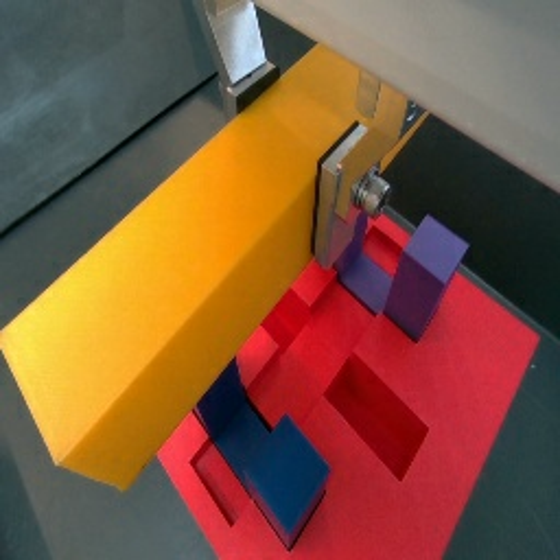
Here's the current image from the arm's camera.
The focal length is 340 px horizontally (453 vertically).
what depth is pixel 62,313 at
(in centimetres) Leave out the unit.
9.1

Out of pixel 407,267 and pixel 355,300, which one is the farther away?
pixel 355,300

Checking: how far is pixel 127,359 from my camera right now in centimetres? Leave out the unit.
8.5

